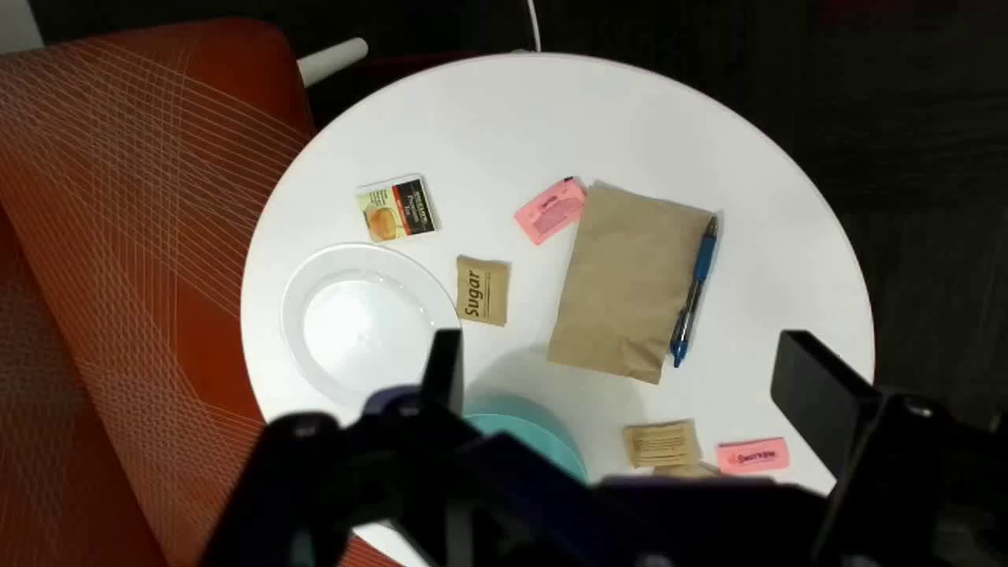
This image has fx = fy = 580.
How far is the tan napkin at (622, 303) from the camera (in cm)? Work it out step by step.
Real span ≈ 15.5 cm
Edge pixels: (604, 371), (651, 198)
Apparent span = √((651 - 604)² + (371 - 198)²) = 179 px
Depth = focal length · real span / apparent span = 580 · 15.5 / 179 = 50.2 cm
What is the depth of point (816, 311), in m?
0.488
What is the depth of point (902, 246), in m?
1.165
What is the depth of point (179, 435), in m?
0.994
